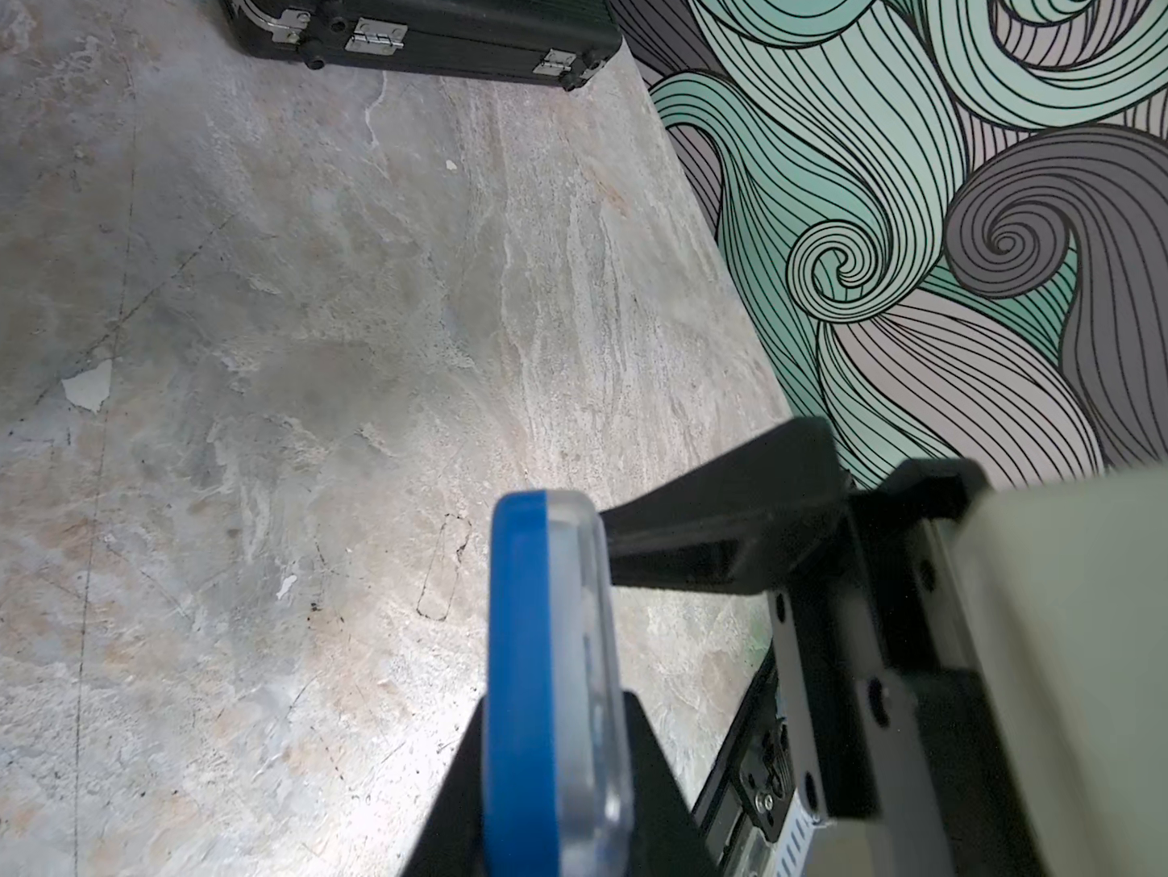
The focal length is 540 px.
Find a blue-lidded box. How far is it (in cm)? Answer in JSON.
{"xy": [554, 724], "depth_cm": 6.7}
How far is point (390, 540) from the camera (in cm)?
29.3
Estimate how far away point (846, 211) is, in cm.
58.7
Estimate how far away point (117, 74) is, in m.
0.260
